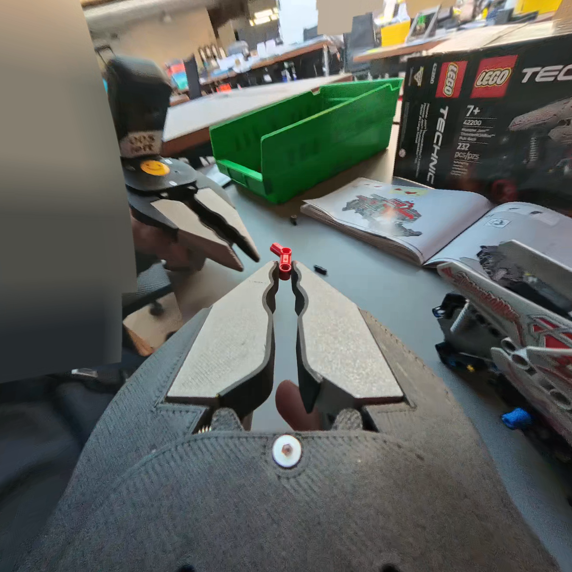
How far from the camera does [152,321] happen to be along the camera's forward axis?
4.319 ft

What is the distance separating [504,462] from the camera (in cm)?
12.9

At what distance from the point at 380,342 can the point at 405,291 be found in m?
0.162

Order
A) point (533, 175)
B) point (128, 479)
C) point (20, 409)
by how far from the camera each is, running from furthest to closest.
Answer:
point (533, 175) > point (20, 409) > point (128, 479)

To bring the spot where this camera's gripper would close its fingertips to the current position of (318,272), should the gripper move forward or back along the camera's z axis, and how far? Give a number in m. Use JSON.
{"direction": "forward", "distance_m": 0.114}

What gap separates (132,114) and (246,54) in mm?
4530

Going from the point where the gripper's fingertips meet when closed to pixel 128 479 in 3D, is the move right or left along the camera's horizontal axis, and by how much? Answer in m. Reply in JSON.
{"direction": "left", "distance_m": 0.029}

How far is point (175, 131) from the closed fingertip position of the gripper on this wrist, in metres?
0.726

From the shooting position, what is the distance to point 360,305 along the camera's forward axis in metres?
0.222

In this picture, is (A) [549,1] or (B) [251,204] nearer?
(B) [251,204]

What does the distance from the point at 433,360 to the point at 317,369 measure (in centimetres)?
14.4

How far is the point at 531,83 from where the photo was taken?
20.9 centimetres

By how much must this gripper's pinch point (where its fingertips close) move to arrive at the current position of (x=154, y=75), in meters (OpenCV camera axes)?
(-0.103, -0.151, 0.035)

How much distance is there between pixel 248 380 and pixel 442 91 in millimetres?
364

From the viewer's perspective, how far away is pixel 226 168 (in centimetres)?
45.0

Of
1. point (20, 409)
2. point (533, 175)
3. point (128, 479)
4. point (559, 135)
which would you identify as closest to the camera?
point (128, 479)

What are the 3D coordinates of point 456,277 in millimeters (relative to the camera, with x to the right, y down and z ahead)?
(93, -5, 130)

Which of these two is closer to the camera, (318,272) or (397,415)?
(397,415)

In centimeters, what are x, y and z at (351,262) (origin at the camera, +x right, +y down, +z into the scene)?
(7.2, -2.6, 26.5)

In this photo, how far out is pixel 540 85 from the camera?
20.6 centimetres

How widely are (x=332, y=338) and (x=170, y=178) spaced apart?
245mm

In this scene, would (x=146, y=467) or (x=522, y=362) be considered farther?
(x=522, y=362)

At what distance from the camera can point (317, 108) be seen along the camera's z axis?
54.4 cm

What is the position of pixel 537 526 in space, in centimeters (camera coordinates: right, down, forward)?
(11.6, 11.1, 11.1)

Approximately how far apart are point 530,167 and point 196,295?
37.5 cm

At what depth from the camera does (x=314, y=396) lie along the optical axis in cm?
7.2

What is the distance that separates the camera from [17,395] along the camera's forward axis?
14.6 cm
